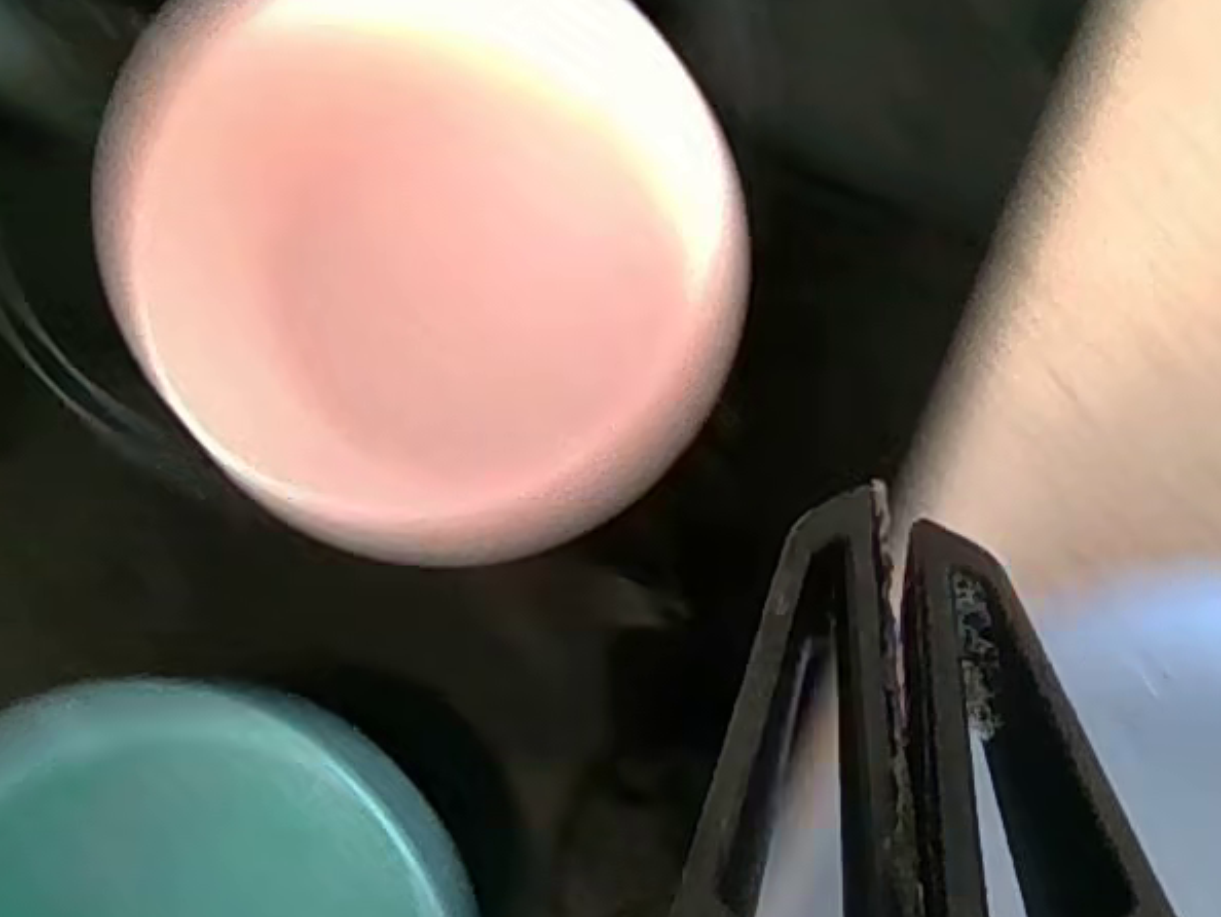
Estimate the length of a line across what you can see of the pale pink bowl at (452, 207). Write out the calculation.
Physical size ≈ 12.7 cm
Edge pixels: (186, 420), (663, 39)
Size in the image = √((663 - 186)² + (420 - 39)²) = 610 px
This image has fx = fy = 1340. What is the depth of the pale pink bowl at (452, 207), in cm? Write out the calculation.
Distance = focal length × physical size / size in the image = 1340 × 12.7 / 610 = 27.9 cm
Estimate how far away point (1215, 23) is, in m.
0.32
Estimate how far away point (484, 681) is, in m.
0.31
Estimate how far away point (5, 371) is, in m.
0.30
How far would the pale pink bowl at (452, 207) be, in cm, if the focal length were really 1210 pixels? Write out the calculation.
Distance = focal length × physical size / size in the image = 1210 × 12.7 / 610 = 25.2 cm
